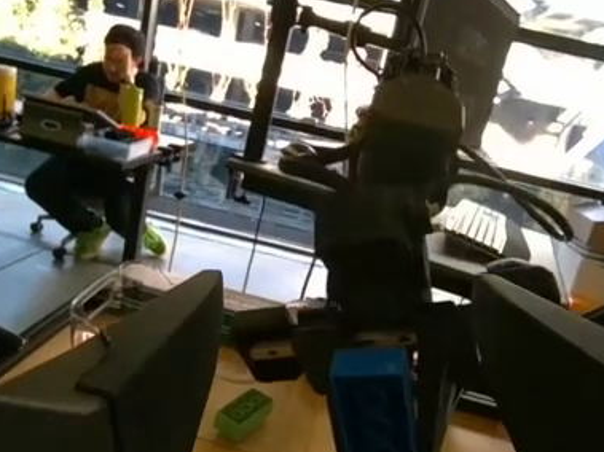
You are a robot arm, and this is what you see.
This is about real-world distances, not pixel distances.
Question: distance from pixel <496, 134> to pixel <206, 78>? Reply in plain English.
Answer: About 1.94m, straight-line.

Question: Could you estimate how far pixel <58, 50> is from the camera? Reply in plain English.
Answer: Close to 3.38m.

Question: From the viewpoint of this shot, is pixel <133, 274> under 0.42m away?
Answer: Nope.

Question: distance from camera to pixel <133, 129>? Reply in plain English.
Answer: Roughly 2.15m from the viewpoint.

